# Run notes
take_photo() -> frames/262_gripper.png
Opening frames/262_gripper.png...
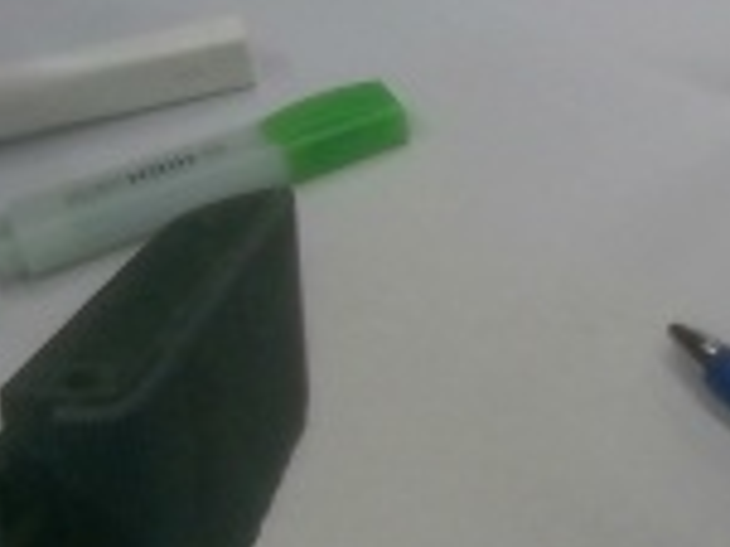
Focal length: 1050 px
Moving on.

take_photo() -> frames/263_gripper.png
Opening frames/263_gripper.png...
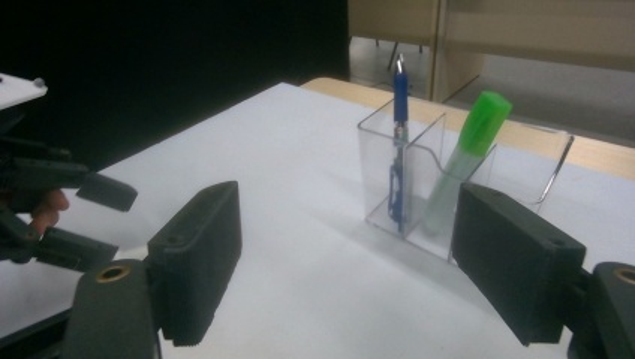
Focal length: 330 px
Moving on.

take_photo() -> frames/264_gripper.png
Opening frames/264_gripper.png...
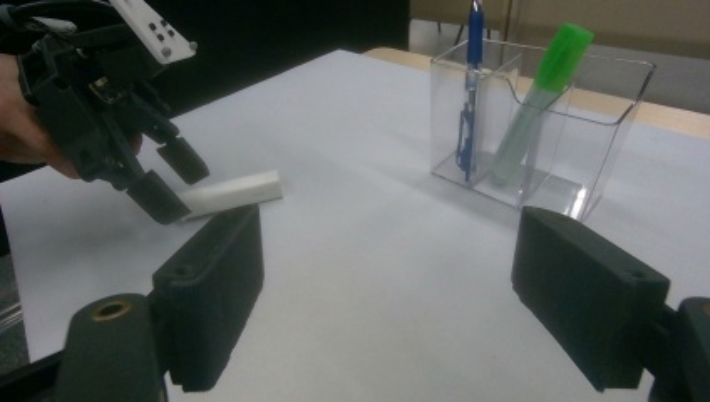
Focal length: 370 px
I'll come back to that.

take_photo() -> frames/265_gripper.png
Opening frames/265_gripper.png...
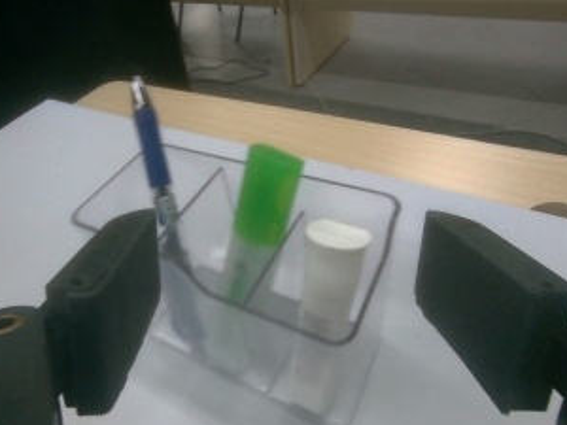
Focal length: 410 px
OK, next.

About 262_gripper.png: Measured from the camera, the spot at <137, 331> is 7.6 cm away.
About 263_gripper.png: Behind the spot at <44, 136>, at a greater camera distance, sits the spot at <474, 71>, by 123.0 cm.
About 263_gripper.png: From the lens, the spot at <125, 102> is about 86.9 cm away.
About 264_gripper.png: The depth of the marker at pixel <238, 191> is 31.1 cm.
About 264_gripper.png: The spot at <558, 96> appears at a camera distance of 24.8 cm.
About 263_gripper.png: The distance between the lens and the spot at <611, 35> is 121.9 cm.
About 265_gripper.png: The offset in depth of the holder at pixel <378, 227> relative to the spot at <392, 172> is -19.3 cm.
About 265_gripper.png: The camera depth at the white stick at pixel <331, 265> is 16.5 cm.
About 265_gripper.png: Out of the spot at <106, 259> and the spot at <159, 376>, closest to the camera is the spot at <106, 259>.
